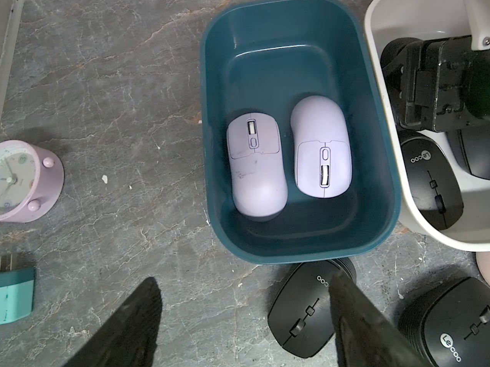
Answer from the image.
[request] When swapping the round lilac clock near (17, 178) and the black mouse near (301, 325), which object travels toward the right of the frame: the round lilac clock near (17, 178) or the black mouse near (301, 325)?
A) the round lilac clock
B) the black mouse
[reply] A) the round lilac clock
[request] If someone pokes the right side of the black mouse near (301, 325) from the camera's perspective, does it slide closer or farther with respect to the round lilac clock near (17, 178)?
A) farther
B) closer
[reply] B) closer
